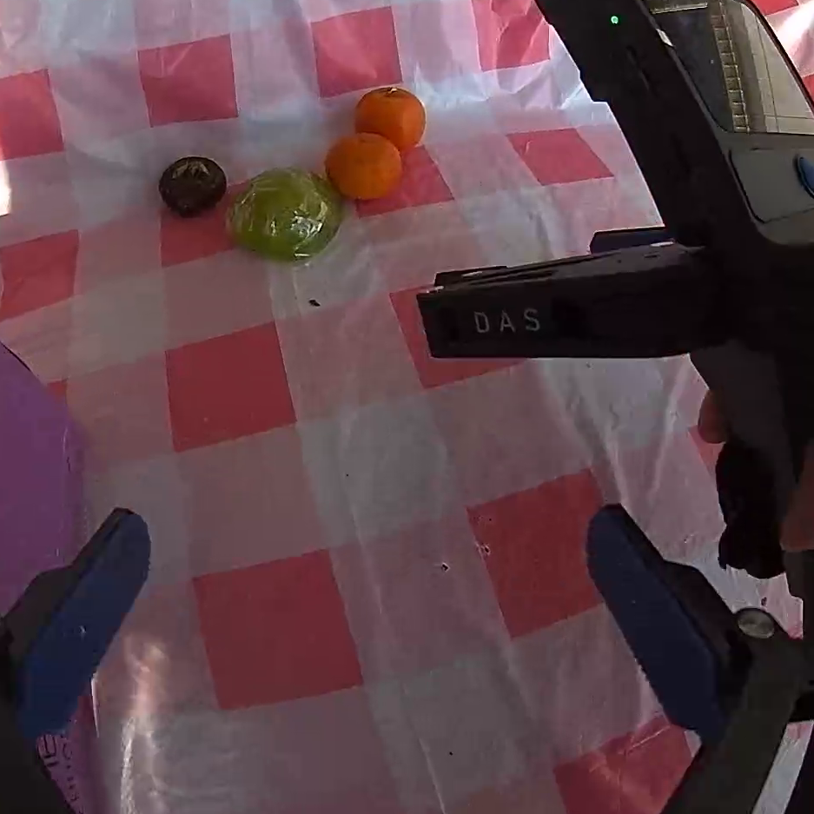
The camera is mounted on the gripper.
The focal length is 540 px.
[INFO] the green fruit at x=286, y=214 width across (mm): 55
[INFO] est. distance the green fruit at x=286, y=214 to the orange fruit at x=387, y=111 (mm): 98
